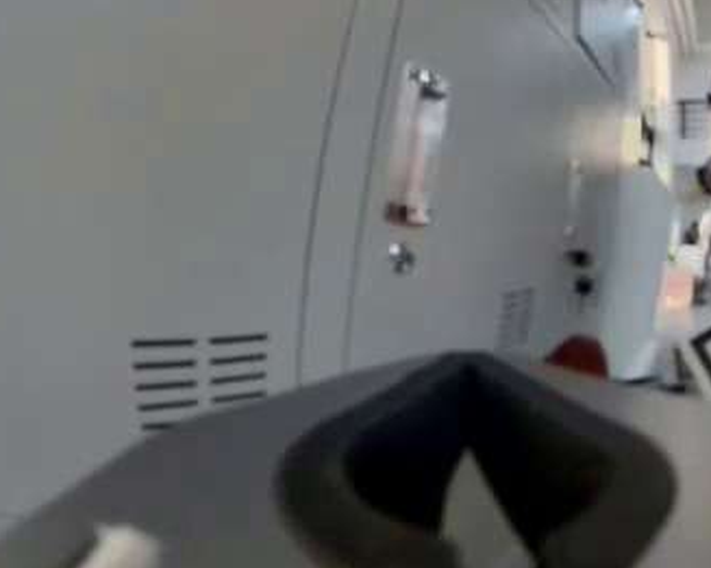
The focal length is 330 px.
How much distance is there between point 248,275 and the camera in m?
0.174

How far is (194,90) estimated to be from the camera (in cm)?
13.4

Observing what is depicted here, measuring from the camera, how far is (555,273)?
0.374 metres

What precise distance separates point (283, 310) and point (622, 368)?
0.820 metres

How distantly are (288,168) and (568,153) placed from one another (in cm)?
36.0

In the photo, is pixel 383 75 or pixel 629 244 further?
pixel 629 244

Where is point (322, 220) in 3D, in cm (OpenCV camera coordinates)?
(-1.9, -3.4, 18.7)

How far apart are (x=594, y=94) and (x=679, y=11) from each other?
7.072 m

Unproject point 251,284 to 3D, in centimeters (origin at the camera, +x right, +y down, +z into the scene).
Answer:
(-5.3, 0.1, 17.6)

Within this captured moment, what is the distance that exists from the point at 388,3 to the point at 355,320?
0.678 feet

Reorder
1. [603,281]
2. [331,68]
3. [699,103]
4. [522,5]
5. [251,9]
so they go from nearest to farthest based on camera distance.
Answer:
[251,9] → [331,68] → [522,5] → [603,281] → [699,103]

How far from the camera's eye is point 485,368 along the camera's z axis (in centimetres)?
9.8

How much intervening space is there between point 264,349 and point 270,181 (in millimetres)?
88

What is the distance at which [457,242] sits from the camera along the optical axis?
25.2 cm

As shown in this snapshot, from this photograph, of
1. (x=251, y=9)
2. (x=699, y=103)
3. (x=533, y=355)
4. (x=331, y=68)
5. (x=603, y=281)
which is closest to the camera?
(x=251, y=9)

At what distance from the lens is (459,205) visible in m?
0.244

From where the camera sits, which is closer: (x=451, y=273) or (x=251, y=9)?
(x=251, y=9)

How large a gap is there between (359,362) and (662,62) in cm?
756.7

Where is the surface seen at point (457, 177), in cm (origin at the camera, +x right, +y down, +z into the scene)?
(7.6, -8.1, 23.4)

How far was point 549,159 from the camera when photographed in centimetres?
30.7

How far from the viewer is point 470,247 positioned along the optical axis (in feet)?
0.860

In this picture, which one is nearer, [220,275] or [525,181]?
[220,275]

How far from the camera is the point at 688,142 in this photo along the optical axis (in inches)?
143.54
